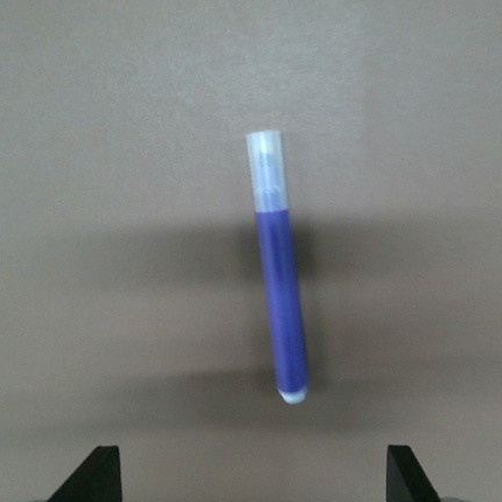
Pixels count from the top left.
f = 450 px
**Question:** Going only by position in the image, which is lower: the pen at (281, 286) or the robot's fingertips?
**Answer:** The robot's fingertips

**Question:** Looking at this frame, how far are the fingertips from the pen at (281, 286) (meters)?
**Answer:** Roughly 0.081 m

